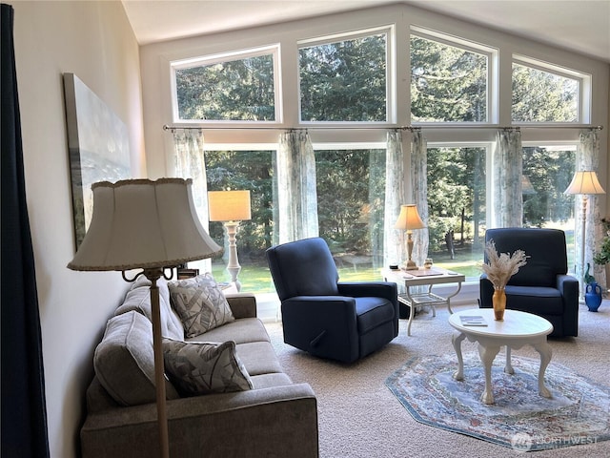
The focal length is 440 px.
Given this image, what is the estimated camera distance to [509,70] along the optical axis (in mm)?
5121

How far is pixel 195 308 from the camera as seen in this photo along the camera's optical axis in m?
3.06

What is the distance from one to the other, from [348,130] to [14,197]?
4.06 metres

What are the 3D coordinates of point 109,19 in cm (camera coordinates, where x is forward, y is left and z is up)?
(276, 124, 132)

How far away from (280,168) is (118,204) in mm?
3365

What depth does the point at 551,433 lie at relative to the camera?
2410 mm

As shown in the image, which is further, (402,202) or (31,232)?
(402,202)

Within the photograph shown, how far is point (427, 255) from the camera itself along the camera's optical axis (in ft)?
16.5

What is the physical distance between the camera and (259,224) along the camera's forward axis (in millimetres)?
4758

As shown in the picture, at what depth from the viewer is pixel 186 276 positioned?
12.1 ft

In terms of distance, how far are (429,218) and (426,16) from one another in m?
2.24

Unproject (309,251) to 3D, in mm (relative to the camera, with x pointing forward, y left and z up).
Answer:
(3838, -38, -197)

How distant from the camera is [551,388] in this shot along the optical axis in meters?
2.94

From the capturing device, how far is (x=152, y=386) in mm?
1725

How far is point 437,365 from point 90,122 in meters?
2.86

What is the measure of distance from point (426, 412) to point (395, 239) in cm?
241

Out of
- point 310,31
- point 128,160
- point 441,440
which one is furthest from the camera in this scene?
point 310,31

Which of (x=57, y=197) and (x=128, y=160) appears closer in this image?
(x=57, y=197)

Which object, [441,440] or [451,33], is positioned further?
[451,33]

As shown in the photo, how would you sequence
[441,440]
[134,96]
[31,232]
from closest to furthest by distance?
[31,232]
[441,440]
[134,96]

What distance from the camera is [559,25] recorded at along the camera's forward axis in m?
4.54

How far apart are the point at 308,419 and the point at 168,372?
0.60 m

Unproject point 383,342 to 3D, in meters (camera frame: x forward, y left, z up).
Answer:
(3.65, -0.66, -0.94)
